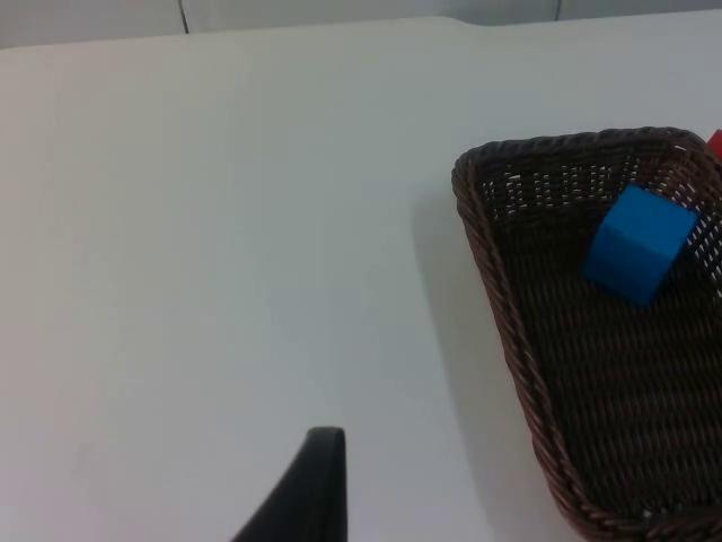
1. Which one's nearer, the spot at 379,246 or the spot at 213,510?
the spot at 213,510
2. Which one's nearer, the spot at 213,206 or the spot at 521,451?
the spot at 521,451
3. Which one's nearer, the spot at 3,123 or the spot at 207,411?
the spot at 207,411
4. Distance from camera to the spot at 392,506: does it exceed 27 cm? Answer yes or no.
yes
5. Tell me how far it is between the spot at 379,246 and the spot at 207,411.
18.0 cm
